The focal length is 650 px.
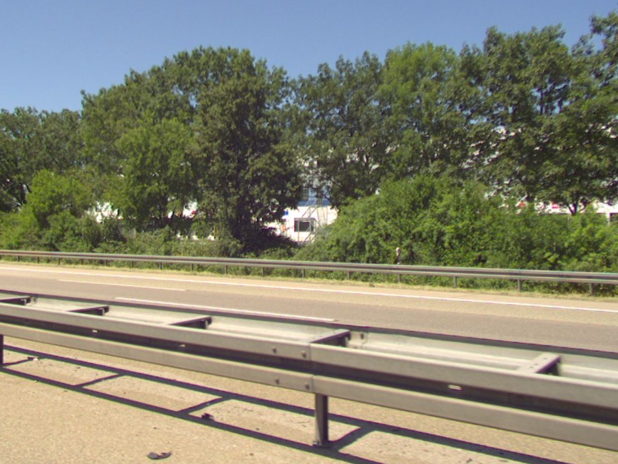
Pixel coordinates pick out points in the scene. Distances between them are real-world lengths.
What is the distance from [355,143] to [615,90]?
515 inches

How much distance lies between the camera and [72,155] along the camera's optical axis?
205ft

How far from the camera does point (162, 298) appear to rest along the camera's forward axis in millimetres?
15897

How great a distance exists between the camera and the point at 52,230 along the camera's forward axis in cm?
3886

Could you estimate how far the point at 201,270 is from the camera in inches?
1229

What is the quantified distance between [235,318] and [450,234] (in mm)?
15550

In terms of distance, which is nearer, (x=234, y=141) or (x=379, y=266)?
(x=379, y=266)

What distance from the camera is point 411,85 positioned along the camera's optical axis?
39.6 meters

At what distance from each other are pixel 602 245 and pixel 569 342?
14.5 metres

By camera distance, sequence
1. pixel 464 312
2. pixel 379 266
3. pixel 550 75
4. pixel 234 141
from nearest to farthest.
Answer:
pixel 464 312 < pixel 379 266 < pixel 234 141 < pixel 550 75

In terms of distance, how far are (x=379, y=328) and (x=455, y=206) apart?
1595cm

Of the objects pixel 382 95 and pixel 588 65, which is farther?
pixel 382 95

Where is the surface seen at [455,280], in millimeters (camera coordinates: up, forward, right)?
(-1690, 24732, 5149)

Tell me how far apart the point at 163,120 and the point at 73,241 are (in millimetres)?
13611

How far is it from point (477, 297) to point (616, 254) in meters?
5.48

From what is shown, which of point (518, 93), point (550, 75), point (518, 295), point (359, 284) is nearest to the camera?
point (518, 295)

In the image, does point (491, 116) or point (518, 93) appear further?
point (491, 116)

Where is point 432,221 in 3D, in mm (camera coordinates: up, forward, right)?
(407, 26139, 4606)

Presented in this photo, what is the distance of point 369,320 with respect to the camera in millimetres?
12391

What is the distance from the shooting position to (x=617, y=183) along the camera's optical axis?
39209 millimetres

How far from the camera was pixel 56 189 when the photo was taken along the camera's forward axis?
4001 cm

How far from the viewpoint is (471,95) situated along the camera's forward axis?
1446 inches

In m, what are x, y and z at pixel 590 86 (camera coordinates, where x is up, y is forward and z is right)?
(8.17, 40.66, 16.01)
